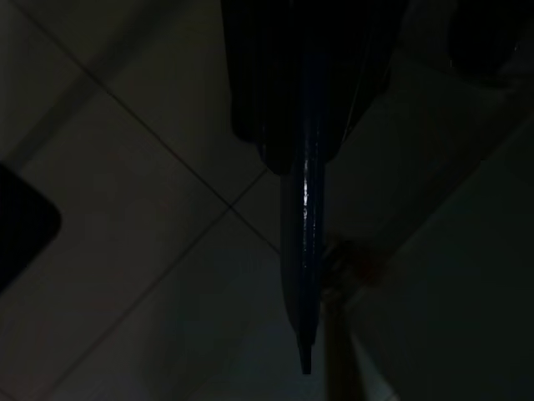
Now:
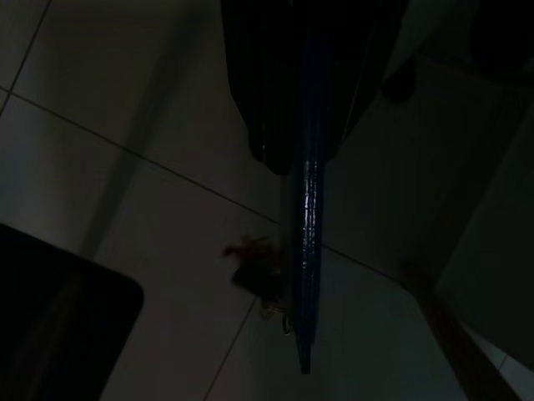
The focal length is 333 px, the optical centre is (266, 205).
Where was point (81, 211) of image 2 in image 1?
[20, 120]
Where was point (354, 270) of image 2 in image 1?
[279, 266]
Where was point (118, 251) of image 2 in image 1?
[48, 174]
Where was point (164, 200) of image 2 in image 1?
[112, 138]
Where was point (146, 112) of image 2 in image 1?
[121, 42]
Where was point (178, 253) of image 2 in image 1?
[110, 195]
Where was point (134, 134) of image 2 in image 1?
[102, 60]
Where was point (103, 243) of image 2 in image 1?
[34, 160]
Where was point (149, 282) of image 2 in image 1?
[71, 215]
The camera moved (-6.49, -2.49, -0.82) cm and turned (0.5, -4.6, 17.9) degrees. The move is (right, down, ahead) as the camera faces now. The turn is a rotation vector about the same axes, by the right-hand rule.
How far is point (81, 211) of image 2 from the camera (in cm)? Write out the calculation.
Match in image 1: (20, 120)
Lens distortion: small
Without the rotation = (20, 120) rotated by (-0.5, 4.6, -17.9) degrees = (46, 199)
Disparity in x = 46 - 81 = -35 px
Pixels from centre = 46 - 266 = -220 px
Depth = (focal length * move right - pixels from centre * move ahead) / disparity = (333 * (-6.49) - (-220) * (-0.82)) / (-35) = (-2161.17 - 180.4) / (-35) = -2341.57 / (-35) = 66.9 cm
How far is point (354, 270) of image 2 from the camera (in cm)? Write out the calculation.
Match in image 1: (279, 266)
Lens distortion: small
Without the rotation = (279, 266) rotated by (-0.5, 4.6, -17.9) degrees = (324, 258)
Disparity in x = 324 - 354 = -30 px
Pixels from centre = 324 - 266 = 58 px
Depth = (focal length * move right - pixels from centre * move ahead) / disparity = (333 * (-6.49) - 58 * (-0.82)) / (-30) = (-2161.17 - (-47.56)) / (-30) = -2113.61 / (-30) = 70.5 cm
